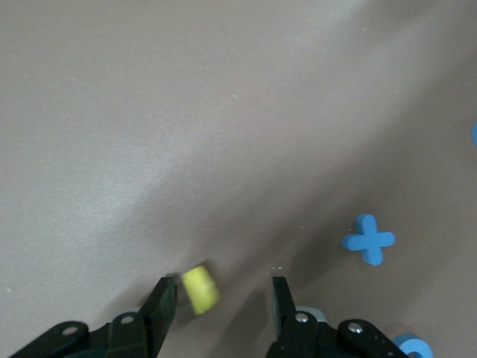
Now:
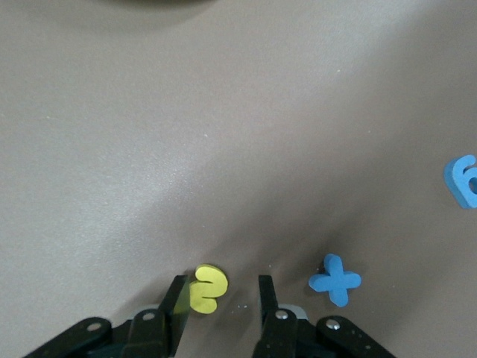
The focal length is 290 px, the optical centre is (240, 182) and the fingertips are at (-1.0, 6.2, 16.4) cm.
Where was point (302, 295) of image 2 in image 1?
[336, 256]
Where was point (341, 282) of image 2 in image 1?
[375, 240]
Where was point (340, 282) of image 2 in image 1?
[374, 240]
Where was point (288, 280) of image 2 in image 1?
[316, 247]
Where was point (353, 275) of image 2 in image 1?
[387, 233]
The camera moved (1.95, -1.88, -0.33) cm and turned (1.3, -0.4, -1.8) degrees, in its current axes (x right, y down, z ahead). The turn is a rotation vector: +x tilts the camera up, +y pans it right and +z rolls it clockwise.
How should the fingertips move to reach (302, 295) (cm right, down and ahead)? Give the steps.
In image 1: (336, 256)
Lens distortion: small
With the camera's turn undone = (336, 256) rotated by (-1.3, 0.4, 1.8) degrees = (336, 266)
Disparity in x = 336 − 302 = 34 px
Pixels from centre = 336 − 240 = 96 px
Depth = (focal length × move right − pixels from centre × move ahead) / disparity = (290 × 1.95 − 96 × (-0.33)) / 34 = (565.5 − (-31.68)) / 34 = 597.18 / 34 = 17.6 cm
Right of the camera = (x − centre x) × depth / focal length = (302 − 240) × 17.6 / 290 = 3.8 cm
Down from the camera = (y − centre y) × depth / focal length = (295 − 182) × 17.6 / 290 = 6.9 cm
Offset = (right, down, depth) − fingertips = (3.8, 6.9, 17.6) − (-1.0, 6.2, 16.4) = (4.8, 0.7, 1.2) cm
Would the fingertips close on that exact spot? maybe
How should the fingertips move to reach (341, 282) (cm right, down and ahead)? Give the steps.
In image 1: (375, 240)
Lens distortion: small
With the camera's turn undone = (375, 240) rotated by (-1.3, 0.4, 1.8) degrees = (376, 251)
Disparity in x = 376 − 341 = 35 px
Pixels from centre = 376 − 240 = 136 px
Depth = (focal length × move right − pixels from centre × move ahead) / disparity = (290 × 1.95 − 136 × (-0.33)) / 35 = (565.5 − (-44.88)) / 35 = 610.38 / 35 = 17.4 cm
Right of the camera = (x − centre x) × depth / focal length = (341 − 240) × 17.4 / 290 = 6.1 cm
Down from the camera = (y − centre y) × depth / focal length = (282 − 182) × 17.4 / 290 = 6.0 cm
Offset = (right, down, depth) − fingertips = (6.1, 6.0, 17.4) − (-1.0, 6.2, 16.4) = (7.1, -0.2, 1.0) cm
Would the fingertips close on that exact spot? no
